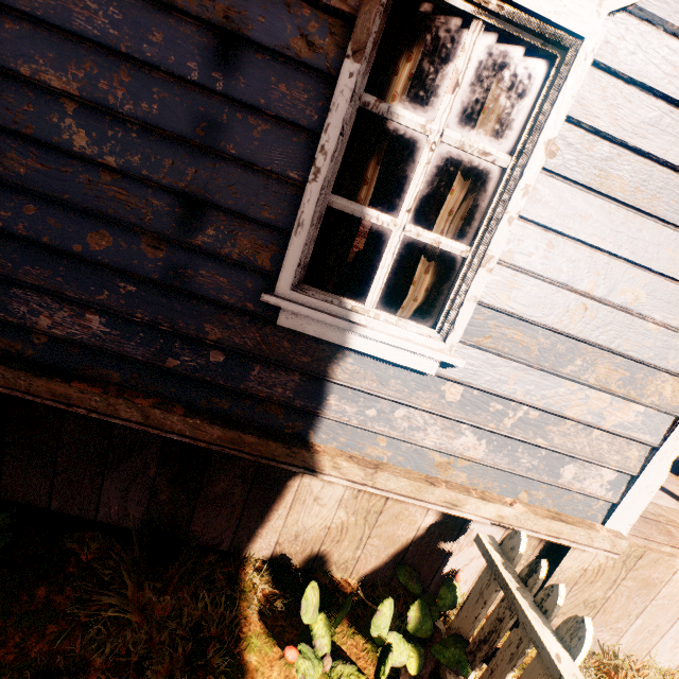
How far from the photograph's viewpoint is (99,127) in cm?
143

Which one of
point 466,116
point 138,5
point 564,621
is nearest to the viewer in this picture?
point 138,5

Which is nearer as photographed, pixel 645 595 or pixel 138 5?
pixel 138 5

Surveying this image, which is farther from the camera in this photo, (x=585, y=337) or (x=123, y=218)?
(x=585, y=337)

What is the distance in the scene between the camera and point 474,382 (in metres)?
1.82

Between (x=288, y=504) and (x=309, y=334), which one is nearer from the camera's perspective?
(x=309, y=334)

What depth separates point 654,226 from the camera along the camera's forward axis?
1.63 metres

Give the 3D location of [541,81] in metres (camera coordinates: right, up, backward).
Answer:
(0.90, 1.15, -1.51)

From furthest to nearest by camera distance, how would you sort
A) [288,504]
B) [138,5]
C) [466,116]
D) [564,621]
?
[466,116] → [288,504] → [564,621] → [138,5]

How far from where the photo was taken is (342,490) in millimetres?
2150

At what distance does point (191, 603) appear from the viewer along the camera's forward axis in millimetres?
1920

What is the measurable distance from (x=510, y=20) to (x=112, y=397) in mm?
2423

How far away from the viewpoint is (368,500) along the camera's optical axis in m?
2.18

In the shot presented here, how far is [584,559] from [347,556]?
1.55m

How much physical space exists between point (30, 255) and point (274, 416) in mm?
1375

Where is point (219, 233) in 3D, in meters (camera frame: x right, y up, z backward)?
(-0.56, 0.49, -1.57)

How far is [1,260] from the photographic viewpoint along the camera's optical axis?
1.57 meters

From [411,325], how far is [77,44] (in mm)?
1827

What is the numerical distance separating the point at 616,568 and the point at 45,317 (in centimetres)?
371

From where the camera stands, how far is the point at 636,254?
165 centimetres

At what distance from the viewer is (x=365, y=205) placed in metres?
1.69

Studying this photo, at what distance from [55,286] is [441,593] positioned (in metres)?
2.85

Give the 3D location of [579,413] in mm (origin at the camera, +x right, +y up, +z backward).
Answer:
(1349, -414, -1905)
